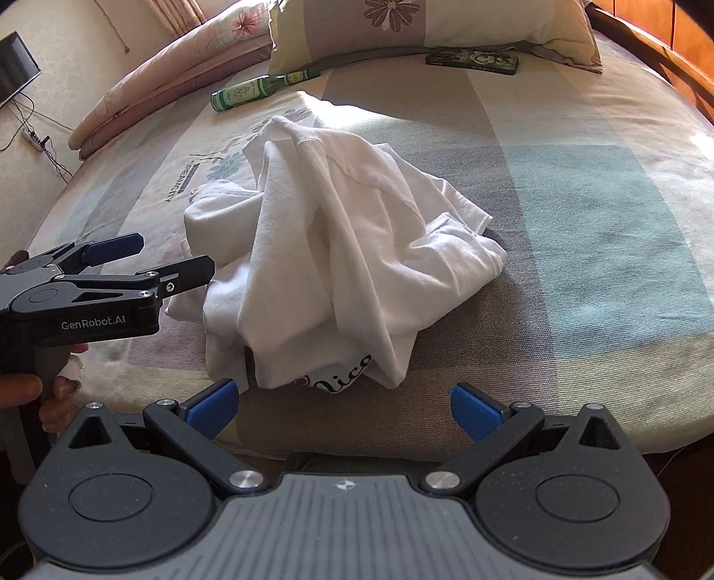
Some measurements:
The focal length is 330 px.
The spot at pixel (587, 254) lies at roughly 220 millimeters from the camera.
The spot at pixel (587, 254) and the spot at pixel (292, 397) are 266 millimeters apart.
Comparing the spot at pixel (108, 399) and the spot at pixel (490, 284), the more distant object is the spot at pixel (108, 399).
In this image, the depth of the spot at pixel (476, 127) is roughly 336 millimeters.
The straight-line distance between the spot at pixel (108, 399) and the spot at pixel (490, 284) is 416 millimeters.
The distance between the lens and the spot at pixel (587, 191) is 245 millimeters.
